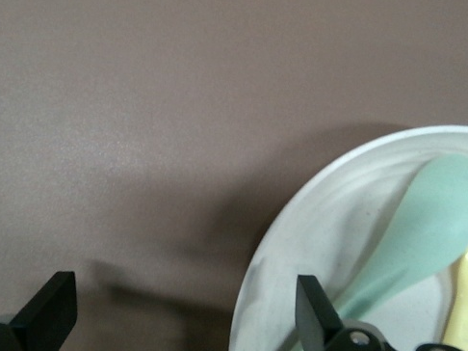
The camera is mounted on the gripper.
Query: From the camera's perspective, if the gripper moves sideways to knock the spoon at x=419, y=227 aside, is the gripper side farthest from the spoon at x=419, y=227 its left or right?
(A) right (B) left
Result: B
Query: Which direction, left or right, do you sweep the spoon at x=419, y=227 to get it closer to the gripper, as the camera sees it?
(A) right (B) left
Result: B
